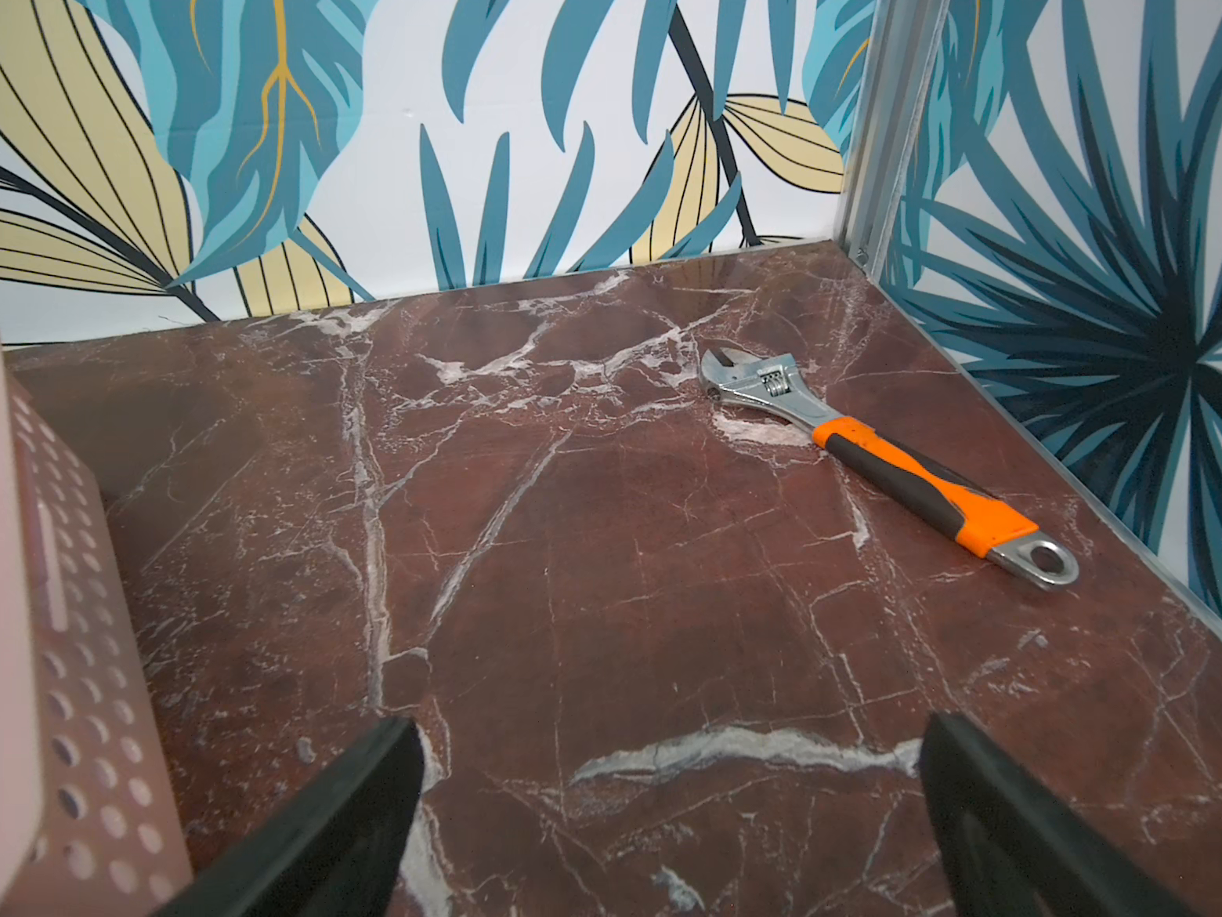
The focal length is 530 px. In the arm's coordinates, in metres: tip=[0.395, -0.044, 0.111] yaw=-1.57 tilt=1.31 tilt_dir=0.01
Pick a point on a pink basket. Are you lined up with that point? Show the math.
Pink basket: at (77, 840)
Where the gripper would land, going straight down: (674, 879)
Gap right in the image ≈ -0.138 m
Gap up in the image ≈ -0.005 m (as if seen from straight overhead; perspective puts the point's pixel above the landing spot)
Image right, in the arm's axes = (cos(yaw), sin(yaw)) = (cos(-1.57), sin(-1.57)) = (0.001, -1.000)
Image up, in the arm's axes = (-sin(yaw), cos(yaw)) = (1.000, 0.001)
Move = gap right × image right + gap up × image up = -0.138 × (0.001, -1.000) + (-0.005) × (1.000, 0.001) = (-0.005, 0.138) m
Target = tip + move = (0.395, -0.044) + (-0.005, 0.138) = (0.390, 0.094) m
Length of the move = √((-0.005)² + 0.138²) = 0.138 m
Lined up (within 0.02 m)? 0.138 ≥ 0.02, so no
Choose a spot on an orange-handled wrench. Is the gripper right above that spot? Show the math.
Orange-handled wrench: at (746, 379)
Where the gripper would land, going straight down: (674, 879)
Gap right in the image ≈ 0.041 m
Gap up in the image ≈ 0.210 m
Image right, in the arm's axes = (cos(yaw), sin(yaw)) = (cos(-1.57), sin(-1.57)) = (0.001, -1.000)
Image up, in the arm's axes = (-sin(yaw), cos(yaw)) = (1.000, 0.001)
Move = gap right × image right + gap up × image up = 0.041 × (0.001, -1.000) + 0.210 × (1.000, 0.001) = (0.210, -0.041) m
Target = tip + move = (0.395, -0.044) + (0.210, -0.041) = (0.605, -0.085) m
Length of the move = √(0.210² + (-0.041)²) = 0.214 m
Lined up (within 0.02 m)? 0.214 ≥ 0.02, so no
